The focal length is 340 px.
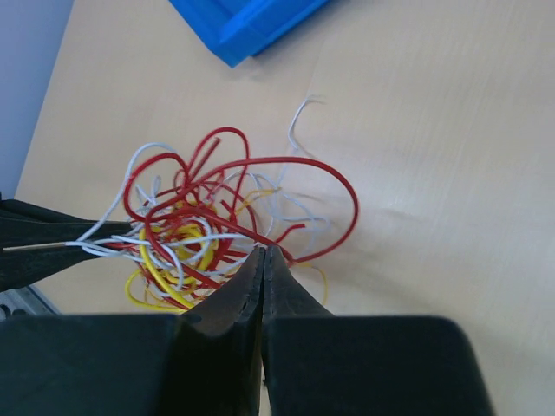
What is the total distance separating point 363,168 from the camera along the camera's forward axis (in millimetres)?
266

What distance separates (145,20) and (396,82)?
0.36 metres

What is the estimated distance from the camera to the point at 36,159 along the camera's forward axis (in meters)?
0.56

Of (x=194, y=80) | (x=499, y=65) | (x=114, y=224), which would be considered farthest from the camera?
(x=194, y=80)

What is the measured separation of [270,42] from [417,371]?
1.050 feet

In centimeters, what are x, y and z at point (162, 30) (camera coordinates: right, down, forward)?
(-14.7, -22.6, 42.7)

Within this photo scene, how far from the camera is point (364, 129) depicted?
270 mm

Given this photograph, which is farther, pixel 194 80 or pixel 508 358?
pixel 194 80

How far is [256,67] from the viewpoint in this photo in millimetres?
337

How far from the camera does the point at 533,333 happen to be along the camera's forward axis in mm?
199

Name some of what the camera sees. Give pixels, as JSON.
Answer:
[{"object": "cables", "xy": [217, 217]}]

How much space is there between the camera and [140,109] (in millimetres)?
429

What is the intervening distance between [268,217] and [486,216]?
0.552 ft

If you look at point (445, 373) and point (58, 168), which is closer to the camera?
point (445, 373)

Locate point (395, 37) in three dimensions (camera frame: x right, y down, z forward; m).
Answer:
(0.092, -0.136, 0.267)

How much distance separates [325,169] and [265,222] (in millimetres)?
71

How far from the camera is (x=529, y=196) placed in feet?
0.68

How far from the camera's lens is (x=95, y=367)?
3.1 cm
